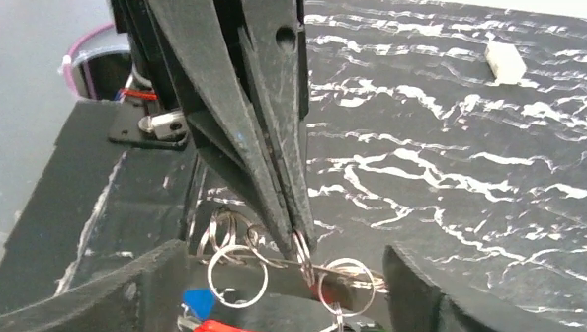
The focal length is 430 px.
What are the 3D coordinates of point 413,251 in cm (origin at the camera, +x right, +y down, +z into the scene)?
(9.5, 6.8, 33.2)

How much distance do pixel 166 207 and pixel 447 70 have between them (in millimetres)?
371

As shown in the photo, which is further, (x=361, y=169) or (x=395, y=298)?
(x=361, y=169)

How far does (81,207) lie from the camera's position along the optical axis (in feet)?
1.097

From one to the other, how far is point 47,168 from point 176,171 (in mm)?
104

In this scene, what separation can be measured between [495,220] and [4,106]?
459 millimetres

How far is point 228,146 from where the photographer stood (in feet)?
0.585

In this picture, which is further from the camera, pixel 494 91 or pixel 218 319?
pixel 494 91

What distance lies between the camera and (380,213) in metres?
0.357

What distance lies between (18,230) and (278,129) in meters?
0.258

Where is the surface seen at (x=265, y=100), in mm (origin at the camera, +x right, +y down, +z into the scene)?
(-10, -23, 158)

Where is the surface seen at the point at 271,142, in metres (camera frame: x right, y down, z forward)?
(-0.008, -0.008, 0.159)

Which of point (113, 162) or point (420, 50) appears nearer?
point (113, 162)

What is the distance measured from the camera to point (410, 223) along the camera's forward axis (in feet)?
1.152

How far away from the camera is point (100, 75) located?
0.459m

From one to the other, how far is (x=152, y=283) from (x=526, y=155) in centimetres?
41.6

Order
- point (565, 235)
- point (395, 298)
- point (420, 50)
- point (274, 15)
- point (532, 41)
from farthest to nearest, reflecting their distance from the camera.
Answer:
point (532, 41), point (420, 50), point (565, 235), point (274, 15), point (395, 298)

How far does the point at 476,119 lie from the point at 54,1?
0.526 meters

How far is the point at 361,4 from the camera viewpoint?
2.054 ft

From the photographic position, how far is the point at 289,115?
15.9cm

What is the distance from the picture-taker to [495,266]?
32.8cm

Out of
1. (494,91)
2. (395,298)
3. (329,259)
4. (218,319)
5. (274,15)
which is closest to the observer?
(395,298)

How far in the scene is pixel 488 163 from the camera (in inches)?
16.23
